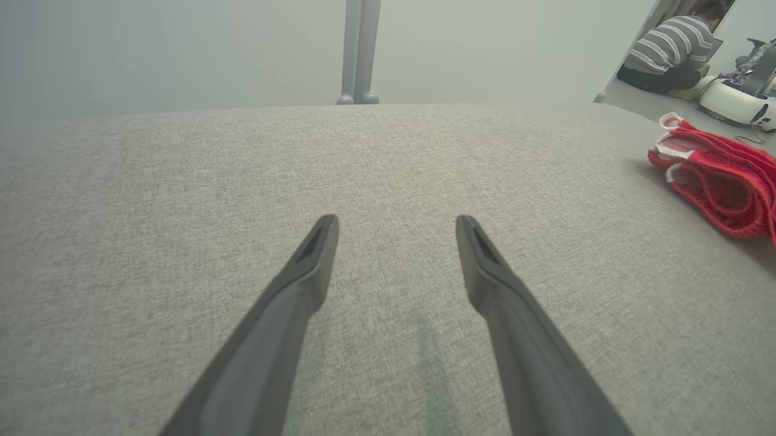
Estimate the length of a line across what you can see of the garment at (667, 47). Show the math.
True size ≈ 30.7 cm
Edge pixels: (665, 21), (670, 68)
Apparent size = √((670 - 665)² + (68 - 21)²) = 47 px
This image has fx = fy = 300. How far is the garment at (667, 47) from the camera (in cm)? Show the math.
Distance = focal length × true size / apparent size = 300 × 30.7 / 47 = 196.0 cm
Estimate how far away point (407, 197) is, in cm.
19.0
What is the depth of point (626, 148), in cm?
33.8
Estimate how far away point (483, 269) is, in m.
0.08
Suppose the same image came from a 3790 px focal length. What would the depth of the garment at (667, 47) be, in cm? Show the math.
Distance = focal length × true size / apparent size = 3790 × 30.7 / 47 = 2475.6 cm
